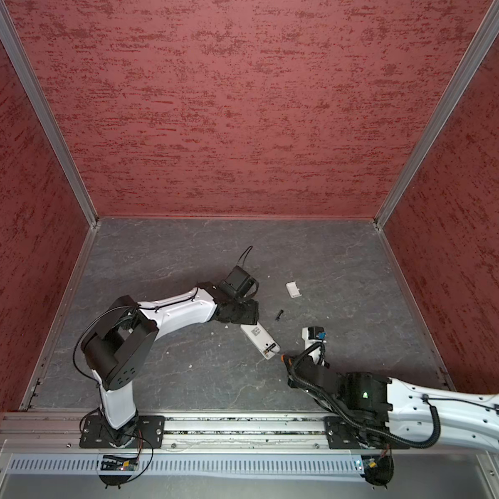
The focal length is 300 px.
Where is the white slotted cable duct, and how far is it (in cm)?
(348, 463), 71.9 cm
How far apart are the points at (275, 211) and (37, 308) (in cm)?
91.3
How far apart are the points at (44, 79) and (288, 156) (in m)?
0.777
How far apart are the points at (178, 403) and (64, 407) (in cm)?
29.8
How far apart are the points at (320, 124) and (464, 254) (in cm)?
56.1
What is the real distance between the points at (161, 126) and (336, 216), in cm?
78.8
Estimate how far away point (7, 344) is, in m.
0.781
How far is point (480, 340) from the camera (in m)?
0.790
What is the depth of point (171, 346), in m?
0.898
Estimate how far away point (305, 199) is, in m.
1.202
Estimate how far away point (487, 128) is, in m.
0.777
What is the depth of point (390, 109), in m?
0.919
